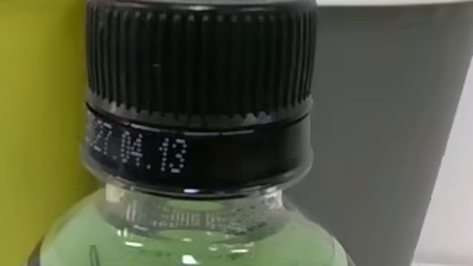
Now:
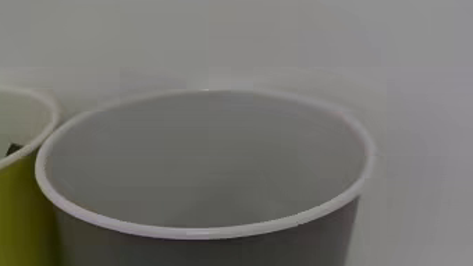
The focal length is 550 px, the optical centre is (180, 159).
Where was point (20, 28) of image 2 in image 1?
out of view
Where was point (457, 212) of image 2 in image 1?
out of view
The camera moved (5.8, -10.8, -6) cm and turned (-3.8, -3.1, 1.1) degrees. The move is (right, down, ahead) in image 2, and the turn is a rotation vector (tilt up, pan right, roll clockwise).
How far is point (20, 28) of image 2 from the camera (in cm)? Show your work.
Same point in image 1: out of view, so can't triangulate
Depth ≈ 44.3 cm
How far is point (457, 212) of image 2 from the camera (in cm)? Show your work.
Same point in image 1: out of view, so can't triangulate
Depth ≈ 44.0 cm
